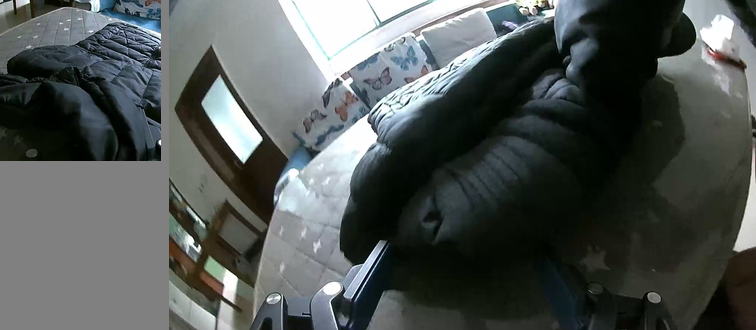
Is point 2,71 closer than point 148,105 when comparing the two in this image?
No

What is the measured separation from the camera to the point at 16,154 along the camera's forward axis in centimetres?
20.8

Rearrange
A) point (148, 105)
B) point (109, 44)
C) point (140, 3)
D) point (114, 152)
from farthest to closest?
point (140, 3) → point (109, 44) → point (148, 105) → point (114, 152)

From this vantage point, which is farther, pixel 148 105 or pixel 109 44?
pixel 109 44

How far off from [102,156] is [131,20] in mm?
1496

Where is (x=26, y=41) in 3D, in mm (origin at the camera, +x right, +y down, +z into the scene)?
(-191, -128, 493)

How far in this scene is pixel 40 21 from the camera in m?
0.622

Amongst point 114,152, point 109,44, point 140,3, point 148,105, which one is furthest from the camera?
point 140,3

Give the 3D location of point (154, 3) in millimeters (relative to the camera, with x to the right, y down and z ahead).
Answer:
(732, -803, 1316)

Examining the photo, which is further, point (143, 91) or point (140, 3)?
point (140, 3)

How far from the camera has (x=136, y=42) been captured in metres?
0.398

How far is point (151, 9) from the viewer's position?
1362 millimetres

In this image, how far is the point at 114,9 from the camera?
1.607 meters

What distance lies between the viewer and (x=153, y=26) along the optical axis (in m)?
1.261

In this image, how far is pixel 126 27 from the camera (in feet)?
1.550

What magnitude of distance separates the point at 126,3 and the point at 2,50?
1479 millimetres

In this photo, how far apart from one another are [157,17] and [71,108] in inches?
65.41

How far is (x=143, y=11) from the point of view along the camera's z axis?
141.5 centimetres

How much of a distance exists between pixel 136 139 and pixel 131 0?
1718 millimetres

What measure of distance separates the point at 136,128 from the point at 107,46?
1.053 feet

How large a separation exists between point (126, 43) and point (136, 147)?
359 mm

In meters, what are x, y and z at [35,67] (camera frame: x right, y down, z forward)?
(-0.077, -0.021, 0.249)

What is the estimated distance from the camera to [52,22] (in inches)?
23.82
